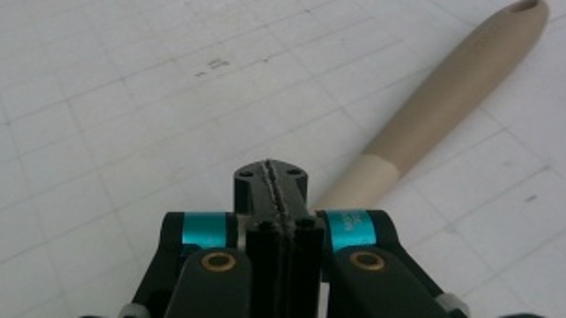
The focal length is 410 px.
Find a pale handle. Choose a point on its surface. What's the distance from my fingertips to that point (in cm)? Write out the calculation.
Where the fingertips would meet: pixel (257, 205), depth ≈ 11.2 cm
Pale handle: pixel (490, 53), depth ≈ 15.6 cm
Forward = object depth − fingertip depth = 15.6 − 11.2 = 4.4 cm
Right of the fingertips ≈ 9.4 cm
Down from the fingertips ≈ -5.7 cm
Distance = √(forward² + right² + down²) = √(4.4² + 9.4² + (-5.7)²) = 11.8 cm
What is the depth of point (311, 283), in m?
0.074
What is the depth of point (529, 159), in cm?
14.6
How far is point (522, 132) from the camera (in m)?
0.152
